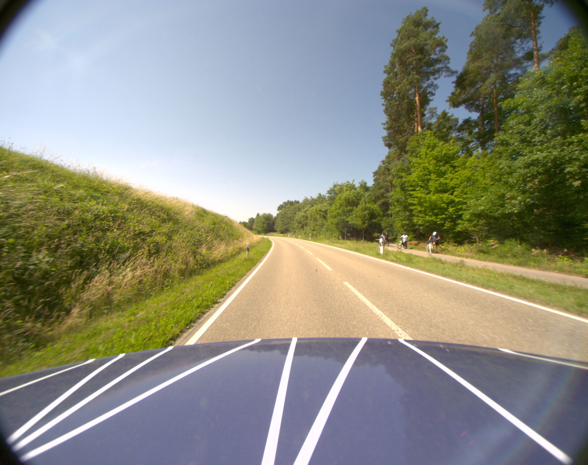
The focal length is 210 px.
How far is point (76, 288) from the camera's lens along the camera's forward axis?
4714 millimetres

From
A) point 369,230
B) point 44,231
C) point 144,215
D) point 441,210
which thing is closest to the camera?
point 44,231

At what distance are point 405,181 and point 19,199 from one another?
23.4m

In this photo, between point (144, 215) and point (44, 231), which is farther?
point (144, 215)

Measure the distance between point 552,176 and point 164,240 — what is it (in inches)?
636

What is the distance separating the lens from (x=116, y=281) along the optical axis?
5375 mm

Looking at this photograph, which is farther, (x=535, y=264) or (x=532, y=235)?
(x=532, y=235)

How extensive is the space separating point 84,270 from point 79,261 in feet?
0.84

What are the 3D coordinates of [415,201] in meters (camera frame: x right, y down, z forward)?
(13.21, -3.60, 22.59)

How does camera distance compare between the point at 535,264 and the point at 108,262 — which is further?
the point at 535,264

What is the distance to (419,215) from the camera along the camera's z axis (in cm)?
2014

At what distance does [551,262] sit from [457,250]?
6812 millimetres

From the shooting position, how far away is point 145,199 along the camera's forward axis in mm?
11821

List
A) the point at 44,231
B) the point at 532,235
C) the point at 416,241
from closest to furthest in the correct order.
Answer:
1. the point at 44,231
2. the point at 532,235
3. the point at 416,241

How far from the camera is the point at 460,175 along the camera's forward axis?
1713 centimetres

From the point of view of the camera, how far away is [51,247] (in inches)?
196

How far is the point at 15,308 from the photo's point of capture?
3.53 metres

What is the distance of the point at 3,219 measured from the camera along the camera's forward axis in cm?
476

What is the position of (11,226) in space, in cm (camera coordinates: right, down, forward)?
(-670, -19, 489)

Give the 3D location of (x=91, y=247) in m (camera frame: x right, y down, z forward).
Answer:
(-5.60, 0.35, 5.68)

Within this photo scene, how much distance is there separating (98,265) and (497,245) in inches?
766

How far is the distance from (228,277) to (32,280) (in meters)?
4.50

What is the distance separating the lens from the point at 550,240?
12584 mm
